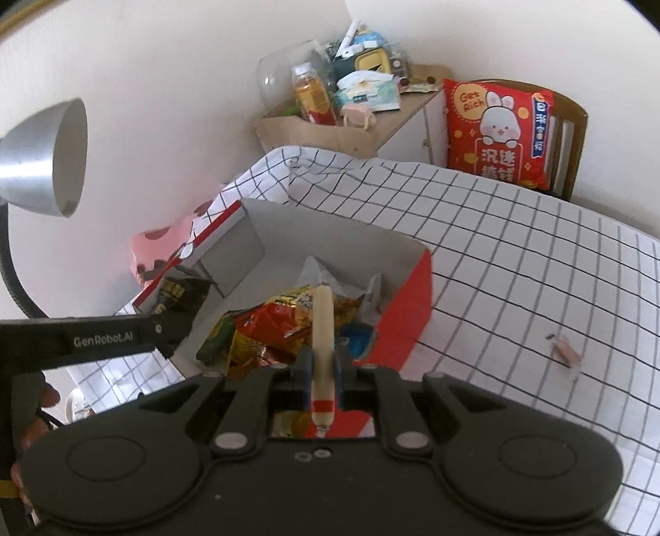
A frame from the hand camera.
**In this photo, does the point at (101, 304) lie less than 14 inches from the point the shot was taken from?
a: No b: Yes**
a

**Looking from the camera, how much further away is the point at (559, 156) than the point at (421, 167)?
a: 3 inches b: 11 inches c: 7 inches d: 5 inches**
c

**does the point at (494, 336) sit further than 5 inches away from the lens
a: No b: Yes**
b

